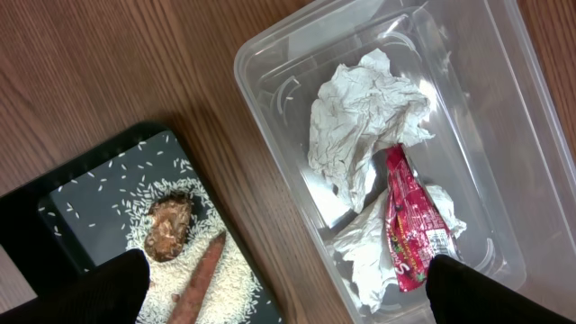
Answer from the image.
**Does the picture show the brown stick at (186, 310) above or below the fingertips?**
below

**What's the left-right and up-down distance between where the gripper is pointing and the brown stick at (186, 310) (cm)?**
left by 10.1, then down by 18.5

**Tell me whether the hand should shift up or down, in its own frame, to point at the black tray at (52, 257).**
down

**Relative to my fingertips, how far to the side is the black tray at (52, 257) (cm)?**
left by 24.2

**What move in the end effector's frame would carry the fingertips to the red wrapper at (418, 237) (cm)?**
right by 12.2, then down by 11.0, then forward by 14.4

